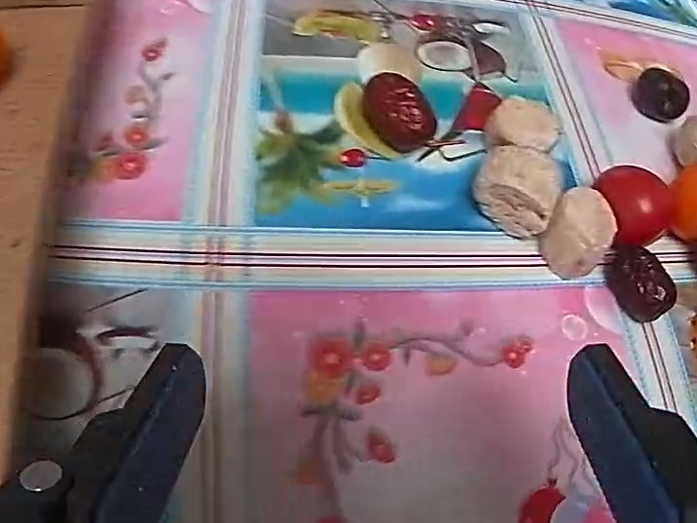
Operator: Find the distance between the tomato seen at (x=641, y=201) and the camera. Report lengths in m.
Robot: 0.20
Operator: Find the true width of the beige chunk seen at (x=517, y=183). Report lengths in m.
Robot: 0.03
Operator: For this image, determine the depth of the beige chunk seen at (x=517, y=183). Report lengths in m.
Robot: 0.19
